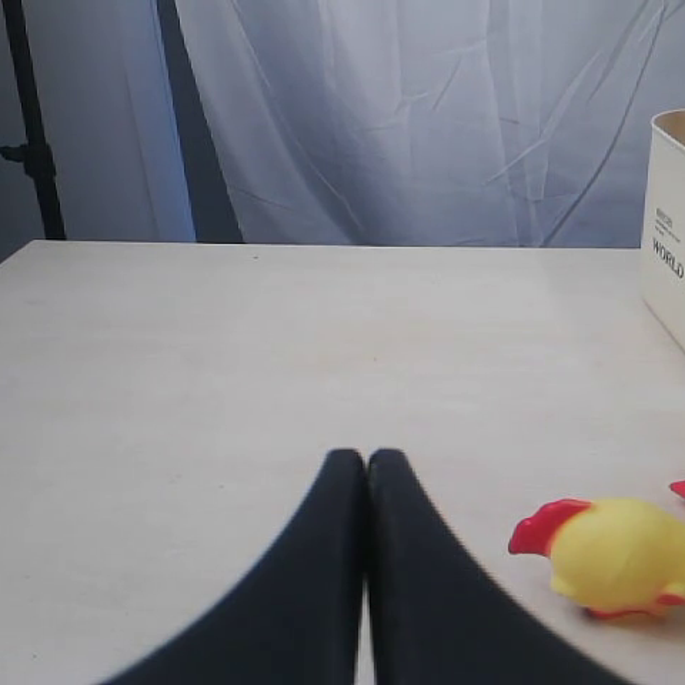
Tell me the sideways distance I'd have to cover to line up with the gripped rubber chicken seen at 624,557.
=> 107 mm to the right, more or less.
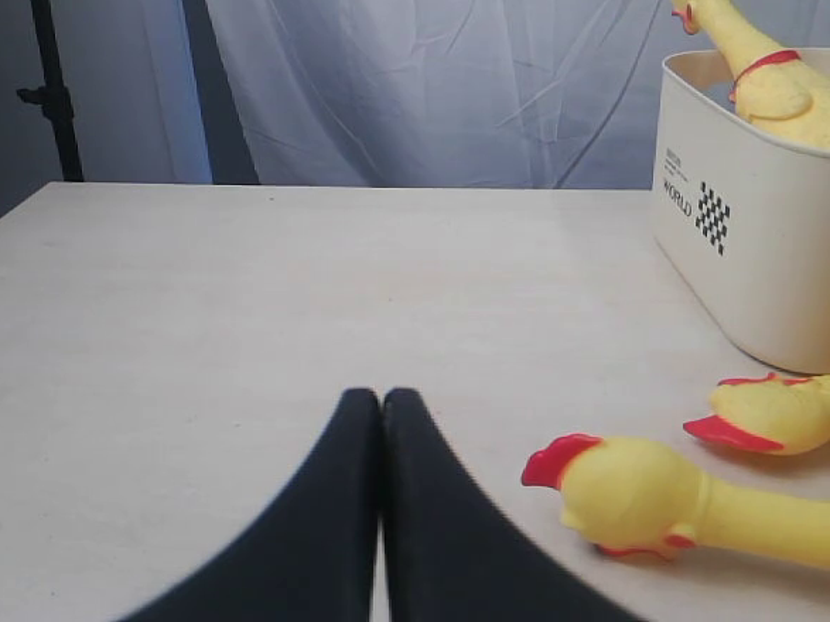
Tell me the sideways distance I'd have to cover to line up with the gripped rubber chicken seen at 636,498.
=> 107 mm to the right, more or less.
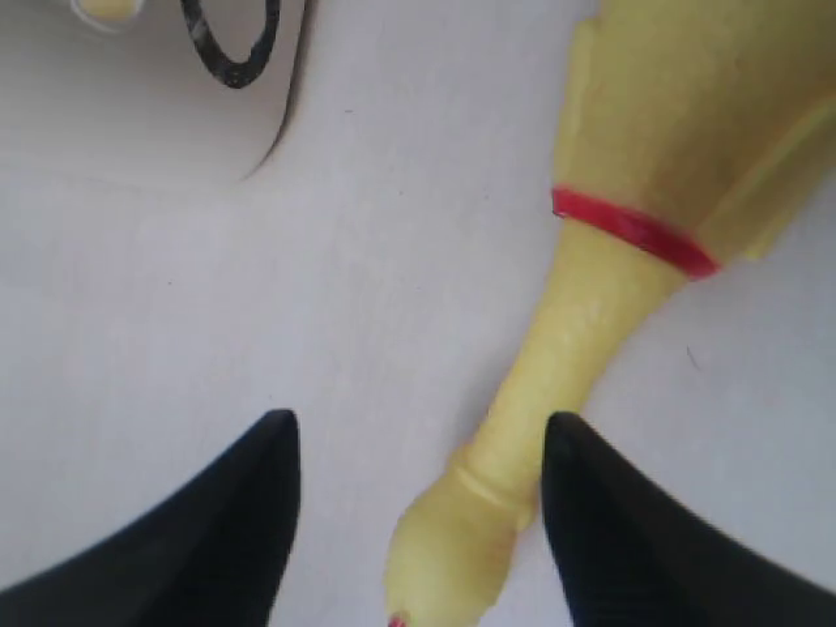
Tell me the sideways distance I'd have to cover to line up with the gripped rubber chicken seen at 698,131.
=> 64 mm to the right, more or less.
